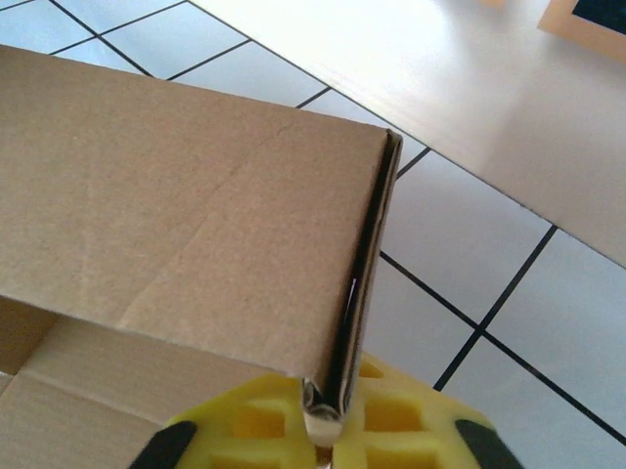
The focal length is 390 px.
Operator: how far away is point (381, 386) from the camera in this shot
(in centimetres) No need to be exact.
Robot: 7 cm.
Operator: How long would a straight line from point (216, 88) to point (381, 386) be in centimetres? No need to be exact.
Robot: 30 cm.
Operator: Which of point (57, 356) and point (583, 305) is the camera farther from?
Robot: Point (583, 305).
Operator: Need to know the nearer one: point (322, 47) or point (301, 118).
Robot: Point (301, 118).
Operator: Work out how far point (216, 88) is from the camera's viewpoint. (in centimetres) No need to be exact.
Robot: 31 cm.
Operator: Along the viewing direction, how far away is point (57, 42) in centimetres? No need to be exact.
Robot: 34 cm.
